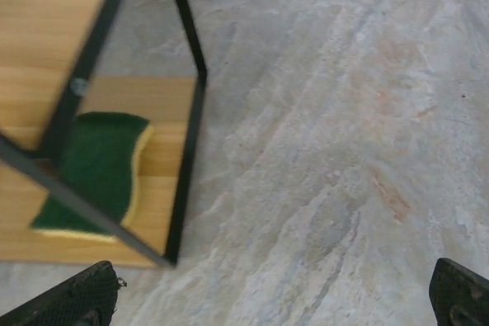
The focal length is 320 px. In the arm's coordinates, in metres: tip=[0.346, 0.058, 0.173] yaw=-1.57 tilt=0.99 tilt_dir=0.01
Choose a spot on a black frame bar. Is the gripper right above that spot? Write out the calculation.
Black frame bar: pixel (39, 165)
Where the gripper would land: (277, 322)
Error right in the image ≈ -0.079 m
Error up in the image ≈ 0.035 m
Image right, in the arm's axes = (cos(yaw), sin(yaw)) = (cos(-1.57), sin(-1.57)) = (0.001, -1.000)
Image up, in the arm's axes = (-sin(yaw), cos(yaw)) = (1.000, 0.001)
Move = error right × image right + error up × image up = -0.079 × (0.001, -1.000) + 0.035 × (1.000, 0.001) = (0.035, 0.079) m
Goal = tip + move = (0.346, 0.058) + (0.035, 0.079) = (0.381, 0.137) m
Length of the move = √(0.035² + 0.079²) = 0.086 m
Lined up (within 0.02 m)? 0.086 ≥ 0.02, so no
